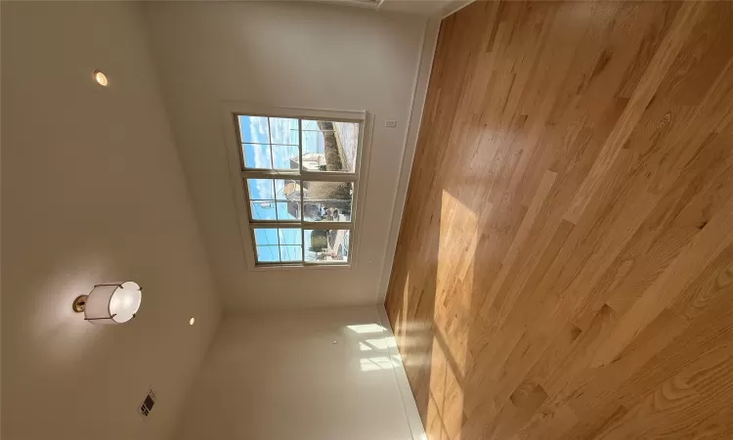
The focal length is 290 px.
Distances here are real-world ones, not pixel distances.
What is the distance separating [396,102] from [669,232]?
7.04 feet

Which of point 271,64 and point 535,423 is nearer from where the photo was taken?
point 535,423

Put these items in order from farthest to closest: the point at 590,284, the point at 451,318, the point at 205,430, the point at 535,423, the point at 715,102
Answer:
1. the point at 205,430
2. the point at 451,318
3. the point at 535,423
4. the point at 590,284
5. the point at 715,102

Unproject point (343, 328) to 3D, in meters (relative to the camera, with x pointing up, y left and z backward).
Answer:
(-1.41, 0.30, -3.75)

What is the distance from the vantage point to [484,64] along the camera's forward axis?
1662 millimetres

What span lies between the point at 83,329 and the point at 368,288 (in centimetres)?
292

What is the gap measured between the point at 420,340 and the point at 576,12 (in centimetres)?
253

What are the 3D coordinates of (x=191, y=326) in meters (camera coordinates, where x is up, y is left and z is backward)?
(-1.03, 1.71, -2.80)

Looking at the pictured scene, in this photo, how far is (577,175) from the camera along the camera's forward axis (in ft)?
3.55

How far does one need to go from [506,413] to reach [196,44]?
3.09 m

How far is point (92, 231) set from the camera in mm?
1504

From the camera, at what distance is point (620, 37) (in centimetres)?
93

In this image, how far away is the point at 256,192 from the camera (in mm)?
3027

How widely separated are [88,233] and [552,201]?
2.22 m

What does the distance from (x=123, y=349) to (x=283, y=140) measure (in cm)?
198

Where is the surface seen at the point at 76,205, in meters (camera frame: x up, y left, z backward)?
(0.07, 1.41, -1.40)

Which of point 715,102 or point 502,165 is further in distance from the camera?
point 502,165

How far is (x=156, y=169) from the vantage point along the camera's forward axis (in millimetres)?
2148

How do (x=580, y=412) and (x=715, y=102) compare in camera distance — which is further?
(x=580, y=412)

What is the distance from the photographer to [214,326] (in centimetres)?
348

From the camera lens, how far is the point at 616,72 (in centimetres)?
95

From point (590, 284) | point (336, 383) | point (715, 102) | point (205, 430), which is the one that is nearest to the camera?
point (715, 102)

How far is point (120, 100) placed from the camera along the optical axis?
1743 millimetres
